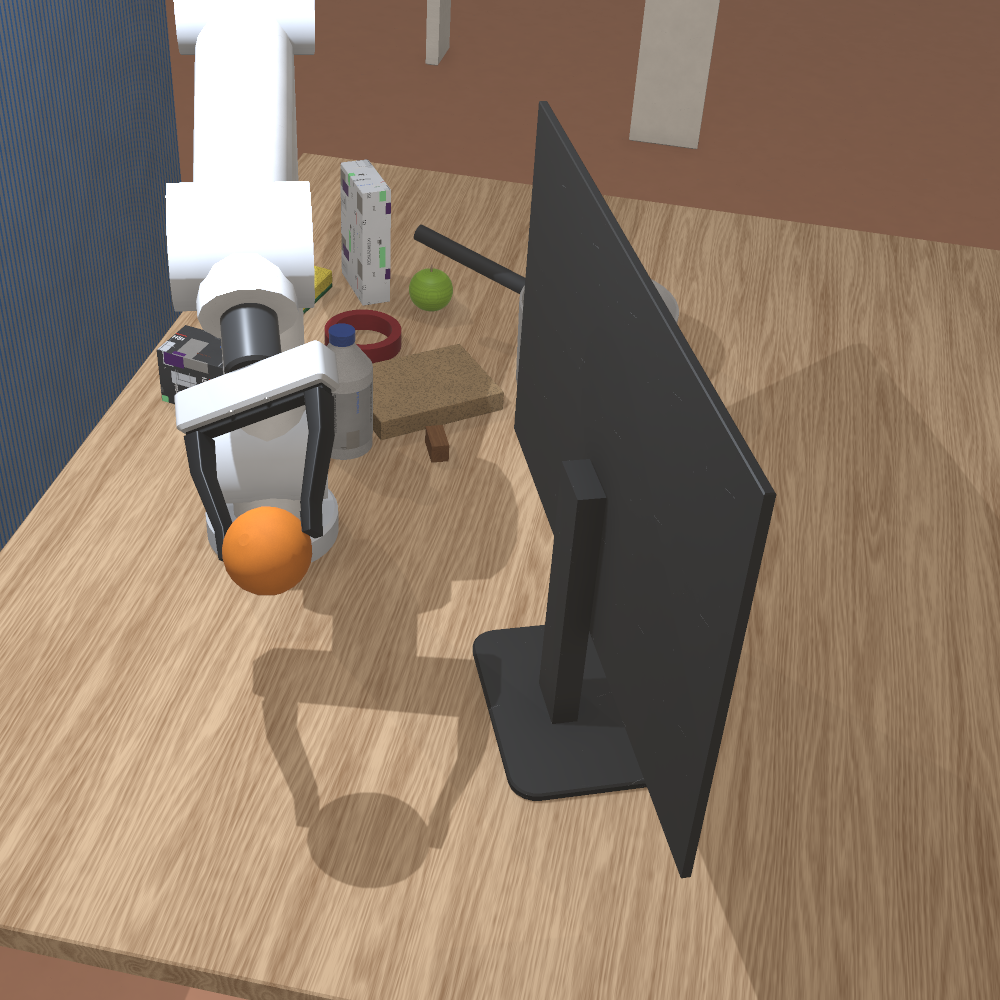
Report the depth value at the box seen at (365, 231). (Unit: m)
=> It's 1.88 meters away.
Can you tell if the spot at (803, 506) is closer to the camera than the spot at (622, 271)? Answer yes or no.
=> no
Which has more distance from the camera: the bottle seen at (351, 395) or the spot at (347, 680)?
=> That's the bottle seen at (351, 395).
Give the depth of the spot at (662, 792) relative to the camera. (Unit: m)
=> 1.10 meters.
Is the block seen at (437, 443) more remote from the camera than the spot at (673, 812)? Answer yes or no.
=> yes
